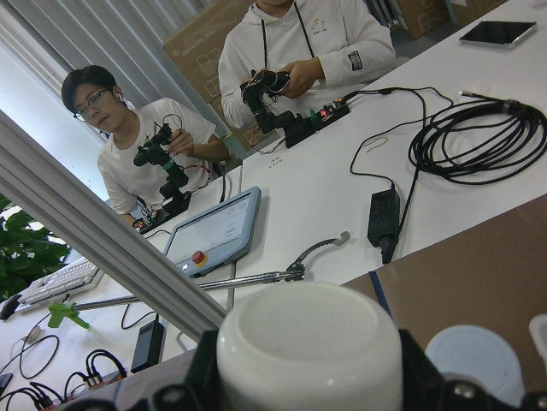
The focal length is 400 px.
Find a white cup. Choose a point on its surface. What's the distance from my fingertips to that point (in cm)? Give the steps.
Where the fingertips would meet: at (304, 348), depth ~ 16.0 cm
White cup: at (302, 346), depth ~ 11.4 cm
Ahead = object depth - fingertip depth = 11.4 - 16.0 = -4.6 cm
Right of the fingertips ~ -0.4 cm
Down from the fingertips ~ -1.7 cm
Straight-line distance = sqrt(ahead**2 + right**2 + down**2) = sqrt((-4.6)**2 + (-0.4)**2 + (-1.7)**2) = 4.9 cm
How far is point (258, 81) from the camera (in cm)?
113.2
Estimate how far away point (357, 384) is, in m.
0.104
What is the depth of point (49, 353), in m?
1.060
